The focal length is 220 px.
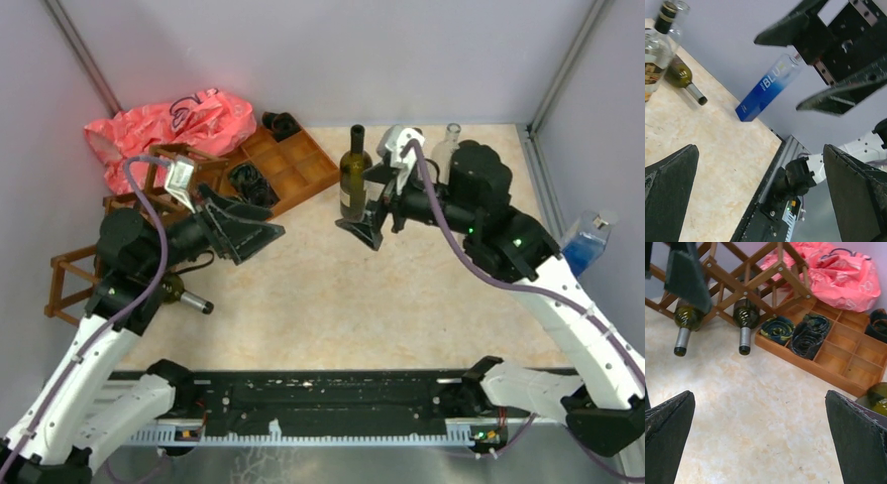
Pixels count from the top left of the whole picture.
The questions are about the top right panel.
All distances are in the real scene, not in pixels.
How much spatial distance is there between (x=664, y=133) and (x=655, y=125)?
0.099 feet

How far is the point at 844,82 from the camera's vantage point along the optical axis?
0.222m

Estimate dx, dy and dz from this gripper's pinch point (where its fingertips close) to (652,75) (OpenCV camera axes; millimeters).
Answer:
(-244, -119, 317)

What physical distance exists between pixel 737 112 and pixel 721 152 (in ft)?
0.673

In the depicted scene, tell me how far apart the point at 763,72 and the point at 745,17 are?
21.0 centimetres

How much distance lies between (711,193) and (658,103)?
0.292 meters

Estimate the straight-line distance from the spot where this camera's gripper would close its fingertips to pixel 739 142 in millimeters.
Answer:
569

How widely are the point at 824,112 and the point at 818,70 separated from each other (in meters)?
0.070

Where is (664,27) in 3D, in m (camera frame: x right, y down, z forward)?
(-0.196, -0.180, 0.413)

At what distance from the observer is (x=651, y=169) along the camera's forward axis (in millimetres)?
97

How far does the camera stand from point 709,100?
746mm

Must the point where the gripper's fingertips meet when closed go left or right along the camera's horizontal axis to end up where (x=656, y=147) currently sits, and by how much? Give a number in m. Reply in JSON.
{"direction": "left", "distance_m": 0.259}

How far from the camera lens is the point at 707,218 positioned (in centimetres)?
48.9

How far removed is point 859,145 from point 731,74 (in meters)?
0.579

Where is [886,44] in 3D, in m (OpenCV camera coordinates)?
(0.125, -0.079, 0.228)

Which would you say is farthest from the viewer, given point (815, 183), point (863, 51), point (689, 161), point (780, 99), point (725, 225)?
point (780, 99)

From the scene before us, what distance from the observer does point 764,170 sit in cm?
70.4

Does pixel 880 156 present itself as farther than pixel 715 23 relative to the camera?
No

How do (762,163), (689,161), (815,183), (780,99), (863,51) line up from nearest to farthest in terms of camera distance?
(689,161), (863,51), (815,183), (762,163), (780,99)

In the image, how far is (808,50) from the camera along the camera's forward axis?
290 millimetres

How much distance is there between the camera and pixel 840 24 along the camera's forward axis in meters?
0.269

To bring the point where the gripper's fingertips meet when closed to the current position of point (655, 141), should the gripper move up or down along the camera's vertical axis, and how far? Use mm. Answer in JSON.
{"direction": "down", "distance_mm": 30}

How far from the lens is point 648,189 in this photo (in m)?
0.081

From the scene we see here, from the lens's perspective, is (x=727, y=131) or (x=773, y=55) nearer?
(x=727, y=131)

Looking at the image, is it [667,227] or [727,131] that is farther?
[727,131]

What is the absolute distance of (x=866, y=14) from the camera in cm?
24.4

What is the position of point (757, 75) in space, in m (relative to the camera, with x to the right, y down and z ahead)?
(-0.034, -0.180, 0.871)
